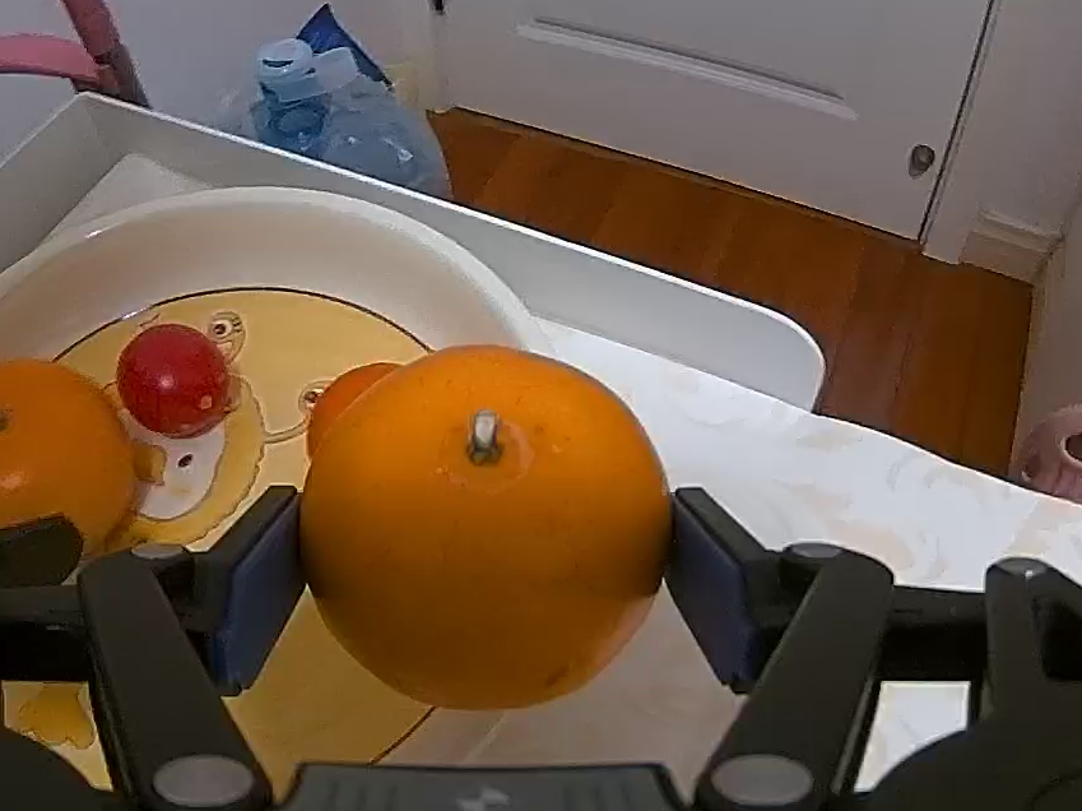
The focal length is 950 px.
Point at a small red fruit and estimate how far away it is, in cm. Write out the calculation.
Pixel: (172, 379)
Edge pixels: (173, 324), (173, 436)
Span in pixels = 436 − 324 = 112 px
Real span ≈ 3.1 cm
Depth = focal length × real span ÷ span in pixels = 950 × 3.1 ÷ 112 = 26.3 cm
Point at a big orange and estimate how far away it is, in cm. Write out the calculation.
Pixel: (483, 506)
Edge pixels: (301, 527), (668, 527)
Span in pixels = 668 − 301 = 367 px
Real span ≈ 5.0 cm
Depth = focal length × real span ÷ span in pixels = 950 × 5.0 ÷ 367 = 12.9 cm
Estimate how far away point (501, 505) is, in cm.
11.8
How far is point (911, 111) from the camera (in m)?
1.117
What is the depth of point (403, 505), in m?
0.119
